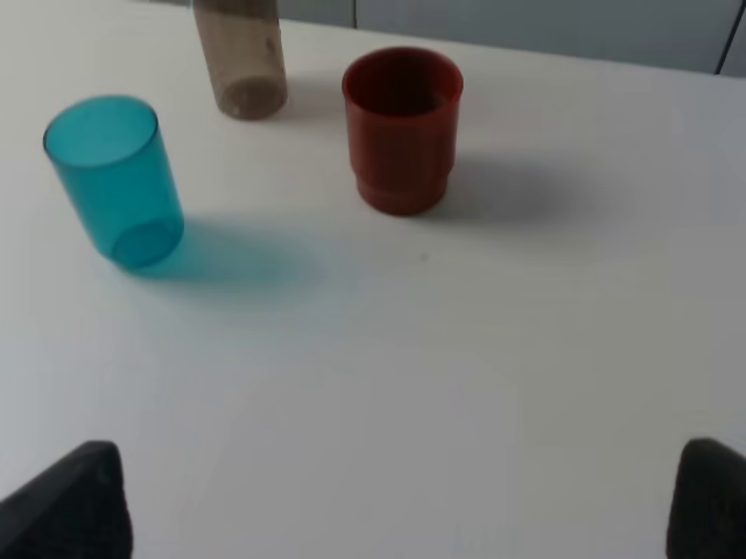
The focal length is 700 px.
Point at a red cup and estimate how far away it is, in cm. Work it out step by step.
Location: (402, 129)
Opposite edges: (388, 213), (406, 46)
Apparent size = √((406 − 388)² + (213 − 46)²) = 168 px
Physical size ≈ 11.7 cm
Distance = focal length × physical size ÷ apparent size = 700 × 11.7 ÷ 168 = 48.7 cm
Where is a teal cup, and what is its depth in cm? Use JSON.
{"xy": [114, 179], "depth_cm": 43.0}
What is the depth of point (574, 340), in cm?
44.3
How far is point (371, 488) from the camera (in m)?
0.385
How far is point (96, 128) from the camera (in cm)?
46.2
